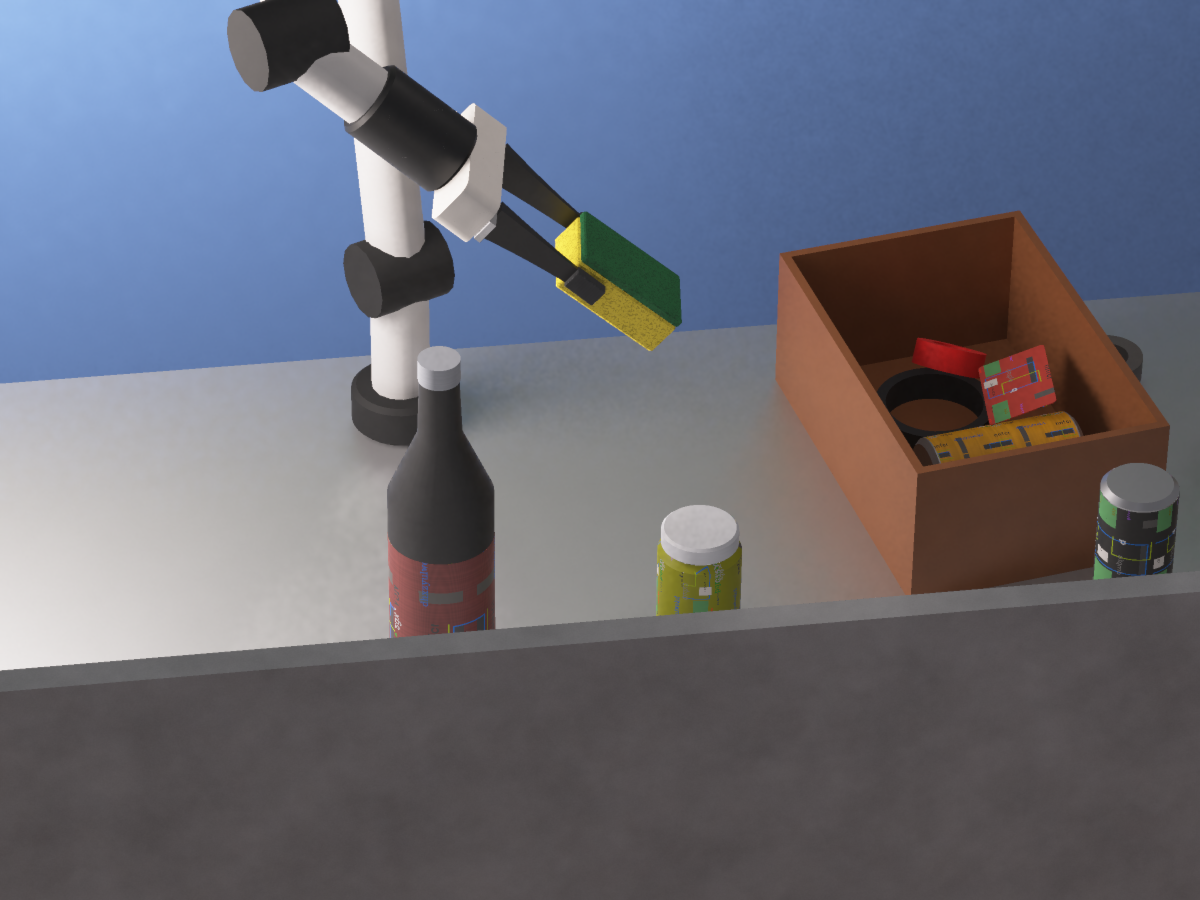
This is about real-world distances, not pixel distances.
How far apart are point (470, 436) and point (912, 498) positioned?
39.6 centimetres

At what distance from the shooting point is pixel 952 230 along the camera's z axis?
4117mm

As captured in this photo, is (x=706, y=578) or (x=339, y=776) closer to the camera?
(x=339, y=776)

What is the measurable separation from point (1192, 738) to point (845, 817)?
218 mm

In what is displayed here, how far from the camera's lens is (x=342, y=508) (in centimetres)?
401.6

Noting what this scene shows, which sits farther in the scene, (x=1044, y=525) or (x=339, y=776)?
(x=1044, y=525)

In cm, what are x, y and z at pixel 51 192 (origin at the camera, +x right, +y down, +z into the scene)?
(-46.2, -21.7, 444.4)

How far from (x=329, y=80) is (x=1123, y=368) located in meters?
0.699

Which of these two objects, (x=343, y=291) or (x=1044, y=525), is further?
(x=343, y=291)

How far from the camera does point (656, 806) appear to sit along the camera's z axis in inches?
125.84

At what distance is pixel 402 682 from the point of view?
311.1 centimetres

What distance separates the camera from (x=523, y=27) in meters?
4.414

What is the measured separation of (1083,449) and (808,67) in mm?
693

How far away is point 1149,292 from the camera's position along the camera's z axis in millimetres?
4671

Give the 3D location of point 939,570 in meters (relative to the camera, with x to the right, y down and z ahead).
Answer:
(0.252, 0.089, 3.917)

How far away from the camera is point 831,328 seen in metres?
4.004

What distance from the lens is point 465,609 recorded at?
12.285ft
